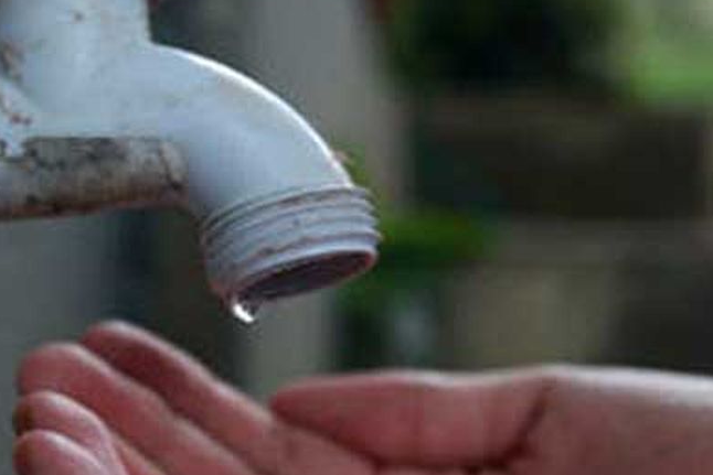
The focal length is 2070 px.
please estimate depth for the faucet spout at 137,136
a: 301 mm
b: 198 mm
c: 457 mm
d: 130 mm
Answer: a: 301 mm
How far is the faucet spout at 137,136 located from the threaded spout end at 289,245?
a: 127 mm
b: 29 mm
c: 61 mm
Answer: b: 29 mm
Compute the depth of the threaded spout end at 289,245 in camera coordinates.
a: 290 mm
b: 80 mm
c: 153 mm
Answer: a: 290 mm
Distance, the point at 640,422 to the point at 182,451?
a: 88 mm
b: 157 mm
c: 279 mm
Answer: a: 88 mm
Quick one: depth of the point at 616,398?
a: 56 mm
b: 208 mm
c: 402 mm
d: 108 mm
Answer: c: 402 mm
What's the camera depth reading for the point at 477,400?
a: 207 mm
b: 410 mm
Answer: b: 410 mm
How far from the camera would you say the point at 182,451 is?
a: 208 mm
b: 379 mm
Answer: b: 379 mm
